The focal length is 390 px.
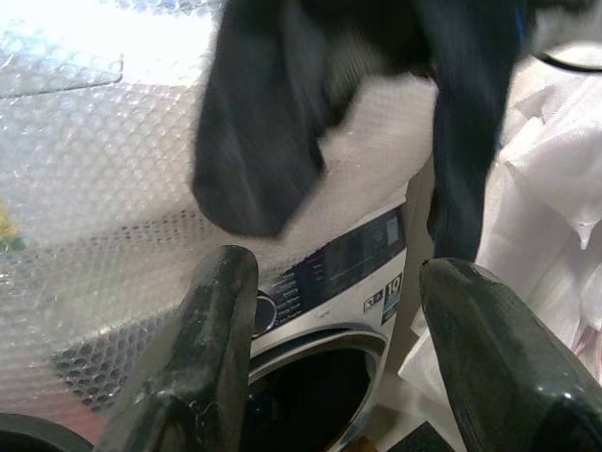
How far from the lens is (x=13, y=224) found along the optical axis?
23.3 cm

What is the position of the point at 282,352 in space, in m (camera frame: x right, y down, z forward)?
(-0.023, 0.160, 0.488)

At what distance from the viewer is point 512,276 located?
49.1 centimetres

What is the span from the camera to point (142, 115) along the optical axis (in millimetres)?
239

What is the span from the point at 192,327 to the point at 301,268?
40.3 centimetres

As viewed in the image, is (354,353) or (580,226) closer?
(580,226)

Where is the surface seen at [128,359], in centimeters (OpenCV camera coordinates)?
(-14.6, 11.3, 32.7)

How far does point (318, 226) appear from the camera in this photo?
0.397 meters

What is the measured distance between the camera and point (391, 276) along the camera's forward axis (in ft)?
1.980

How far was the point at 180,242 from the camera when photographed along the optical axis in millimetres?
306

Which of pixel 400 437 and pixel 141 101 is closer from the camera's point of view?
pixel 141 101

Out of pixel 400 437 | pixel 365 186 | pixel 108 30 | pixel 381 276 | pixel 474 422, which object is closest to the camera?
pixel 474 422

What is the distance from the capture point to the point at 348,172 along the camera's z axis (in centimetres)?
37.8

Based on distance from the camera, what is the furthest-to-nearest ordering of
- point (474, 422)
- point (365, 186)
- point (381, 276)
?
point (381, 276), point (365, 186), point (474, 422)

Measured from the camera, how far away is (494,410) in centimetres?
6.4

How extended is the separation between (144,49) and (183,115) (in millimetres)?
44

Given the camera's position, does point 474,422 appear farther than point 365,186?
No

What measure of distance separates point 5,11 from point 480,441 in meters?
0.272

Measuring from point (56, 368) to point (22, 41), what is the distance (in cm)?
21.8

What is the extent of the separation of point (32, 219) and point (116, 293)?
0.283 feet

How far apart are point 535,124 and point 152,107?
42.4cm

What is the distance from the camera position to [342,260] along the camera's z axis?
1.662ft

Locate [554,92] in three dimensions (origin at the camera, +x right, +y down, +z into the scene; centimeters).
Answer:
(27.9, -14.7, 41.8)
